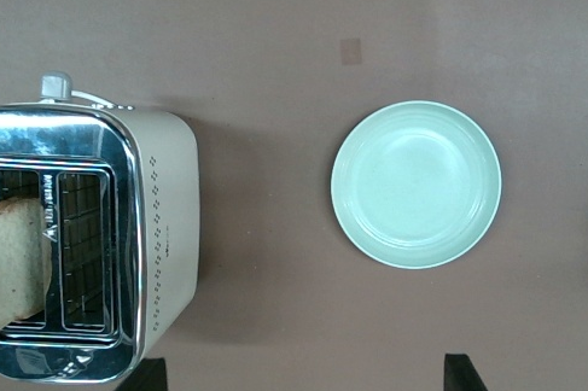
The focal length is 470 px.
Compute the displacement from the fingertips to the toaster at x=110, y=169 in the end-effector frame. Answer in a sentence. Answer: I'd say 7in to the left, 2in up and 9in forward.
distance left right from fingers to the pale mint-green plate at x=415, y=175? Tell me briefly. Answer: Should be 4in to the right.
Vertically, in the gripper's view, how far is the pale mint-green plate from the jaws' center line? Answer in a sentence. Answer: It's 2in up.
